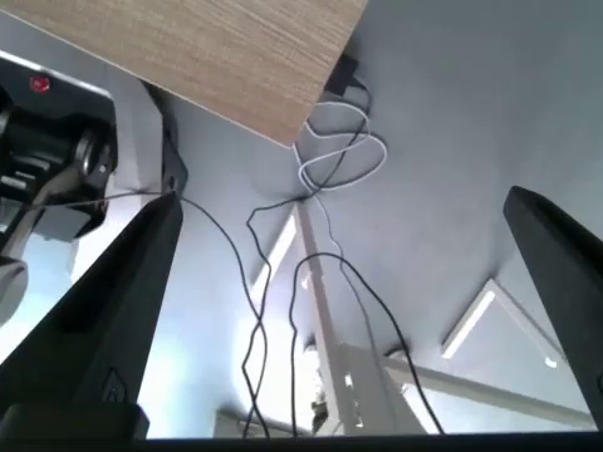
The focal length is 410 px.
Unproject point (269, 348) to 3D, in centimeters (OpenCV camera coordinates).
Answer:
(-10.4, 41.3, 139.7)

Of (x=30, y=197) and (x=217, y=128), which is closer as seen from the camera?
(x=30, y=197)

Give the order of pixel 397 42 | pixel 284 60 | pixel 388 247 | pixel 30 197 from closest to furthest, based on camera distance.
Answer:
pixel 284 60
pixel 30 197
pixel 397 42
pixel 388 247

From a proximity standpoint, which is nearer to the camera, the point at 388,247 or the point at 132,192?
the point at 132,192

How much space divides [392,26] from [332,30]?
82.1 centimetres

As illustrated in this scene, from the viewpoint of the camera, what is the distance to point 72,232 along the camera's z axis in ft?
3.133

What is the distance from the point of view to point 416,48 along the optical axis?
41.10 inches

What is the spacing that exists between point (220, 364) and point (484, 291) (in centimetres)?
93.6

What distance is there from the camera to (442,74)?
1078 millimetres

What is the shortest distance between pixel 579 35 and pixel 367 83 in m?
0.583

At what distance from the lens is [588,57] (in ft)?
3.584

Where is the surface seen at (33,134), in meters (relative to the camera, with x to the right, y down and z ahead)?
(-0.526, -0.180, 0.815)

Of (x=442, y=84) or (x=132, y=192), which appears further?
(x=442, y=84)

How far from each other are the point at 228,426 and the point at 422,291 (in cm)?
86.4

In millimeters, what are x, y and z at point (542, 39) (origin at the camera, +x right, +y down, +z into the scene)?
(639, -495, 1062)

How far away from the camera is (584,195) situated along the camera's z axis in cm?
127.4

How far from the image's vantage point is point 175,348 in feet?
4.497

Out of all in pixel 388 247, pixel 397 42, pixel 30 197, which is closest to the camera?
pixel 30 197

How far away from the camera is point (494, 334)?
1.492 m

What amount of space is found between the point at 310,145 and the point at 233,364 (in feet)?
2.630

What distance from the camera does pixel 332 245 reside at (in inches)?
49.72

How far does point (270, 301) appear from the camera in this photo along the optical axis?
4.320 ft
